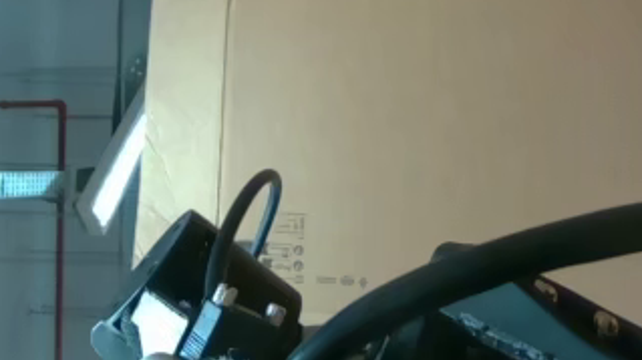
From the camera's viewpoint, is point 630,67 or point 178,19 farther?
point 178,19

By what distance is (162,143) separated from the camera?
1.135 meters

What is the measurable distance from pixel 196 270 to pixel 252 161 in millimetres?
842

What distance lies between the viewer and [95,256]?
3.812m

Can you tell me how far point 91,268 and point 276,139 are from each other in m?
3.073

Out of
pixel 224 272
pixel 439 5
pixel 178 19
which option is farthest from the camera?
pixel 178 19

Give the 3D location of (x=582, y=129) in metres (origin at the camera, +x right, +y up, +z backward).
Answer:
(0.382, 0.075, -0.978)

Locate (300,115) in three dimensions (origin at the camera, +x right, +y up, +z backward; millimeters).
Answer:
(-35, 107, -1079)

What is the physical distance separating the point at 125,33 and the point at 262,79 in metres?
2.894

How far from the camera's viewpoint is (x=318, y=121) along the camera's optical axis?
1071 millimetres

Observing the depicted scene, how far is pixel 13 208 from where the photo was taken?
3604 millimetres

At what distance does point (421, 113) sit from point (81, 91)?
3175mm

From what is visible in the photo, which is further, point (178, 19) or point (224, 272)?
point (178, 19)

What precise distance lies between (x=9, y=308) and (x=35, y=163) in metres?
0.832

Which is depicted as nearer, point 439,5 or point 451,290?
point 451,290

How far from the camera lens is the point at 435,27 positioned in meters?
1.033

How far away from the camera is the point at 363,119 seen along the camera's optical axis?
105.4cm

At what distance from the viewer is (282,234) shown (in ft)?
3.516

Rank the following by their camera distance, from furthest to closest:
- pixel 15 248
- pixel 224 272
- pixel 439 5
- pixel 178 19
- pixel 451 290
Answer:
pixel 15 248
pixel 178 19
pixel 439 5
pixel 224 272
pixel 451 290

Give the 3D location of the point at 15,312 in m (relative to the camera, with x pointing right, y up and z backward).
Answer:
(-1.745, -0.757, -3.640)

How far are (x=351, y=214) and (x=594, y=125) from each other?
0.384 meters

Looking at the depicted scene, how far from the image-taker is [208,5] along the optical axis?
1.130 metres

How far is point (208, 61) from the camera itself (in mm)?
1124
